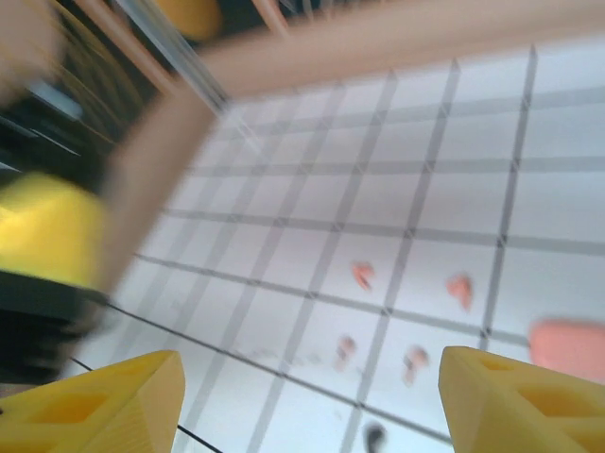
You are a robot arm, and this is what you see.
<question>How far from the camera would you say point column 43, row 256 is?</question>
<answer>12.9 centimeters.</answer>
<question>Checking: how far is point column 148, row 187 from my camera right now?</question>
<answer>78.5 centimeters.</answer>
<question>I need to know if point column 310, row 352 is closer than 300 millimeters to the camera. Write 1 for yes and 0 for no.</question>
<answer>0</answer>
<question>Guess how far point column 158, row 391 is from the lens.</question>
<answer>8.1 centimeters.</answer>
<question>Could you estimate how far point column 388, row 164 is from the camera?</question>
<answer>51.7 centimeters.</answer>
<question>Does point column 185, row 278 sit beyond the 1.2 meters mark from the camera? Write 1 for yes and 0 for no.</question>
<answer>0</answer>
